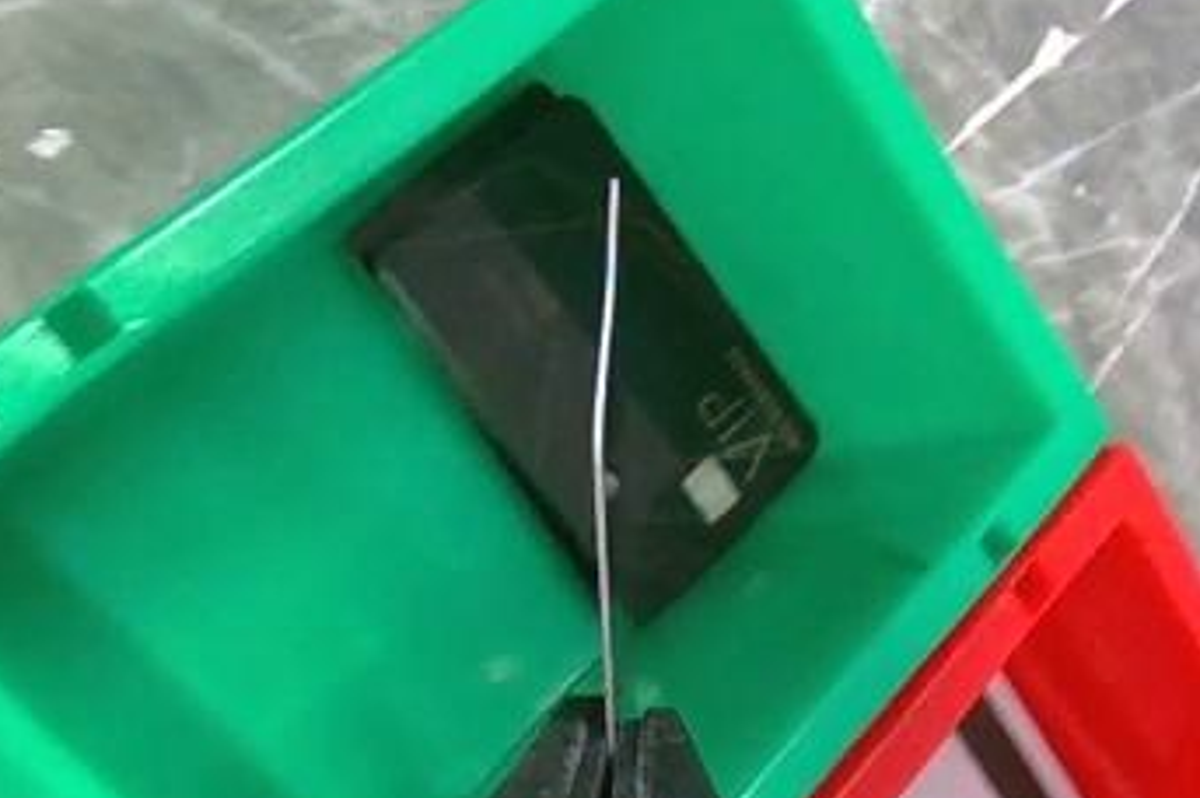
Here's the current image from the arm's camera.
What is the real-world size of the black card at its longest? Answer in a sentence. It comes to about 92 mm.
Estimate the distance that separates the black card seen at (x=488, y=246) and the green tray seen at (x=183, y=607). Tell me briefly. roughly 85 mm
